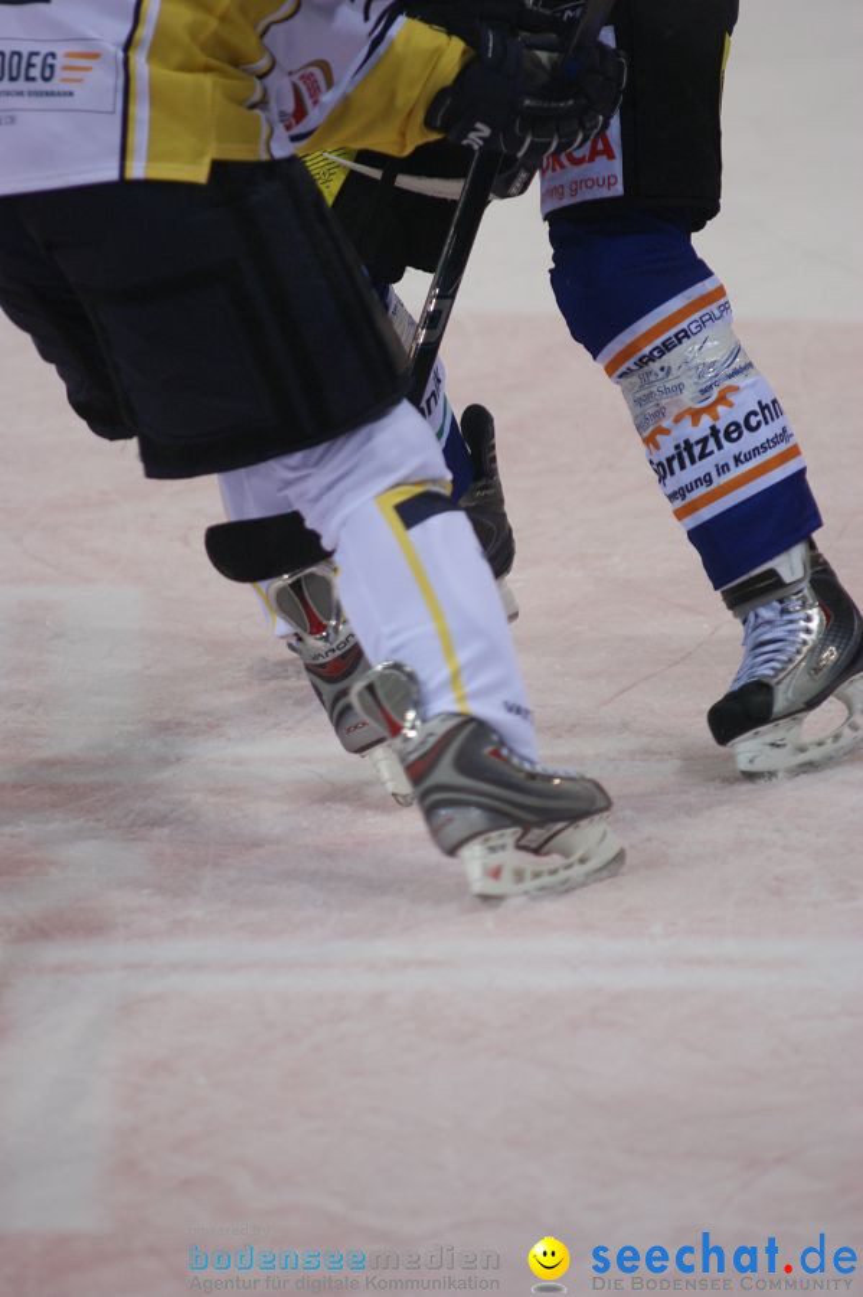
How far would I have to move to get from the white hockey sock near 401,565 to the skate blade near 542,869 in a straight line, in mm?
From the white hockey sock near 401,565 to the skate blade near 542,869 it is 372 millimeters.
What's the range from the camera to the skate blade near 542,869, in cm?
The z-distance from the camera to the skate blade near 542,869 is 294.5 centimeters.
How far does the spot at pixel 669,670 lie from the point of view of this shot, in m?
The distance between the lens and the spot at pixel 669,670 is 3.866 meters.
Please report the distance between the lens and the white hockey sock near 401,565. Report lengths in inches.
Relative to the camera, the white hockey sock near 401,565 sits at a depth of 112.8 inches.
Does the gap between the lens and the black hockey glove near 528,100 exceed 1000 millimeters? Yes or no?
Yes
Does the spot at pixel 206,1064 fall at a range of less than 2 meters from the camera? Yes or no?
No
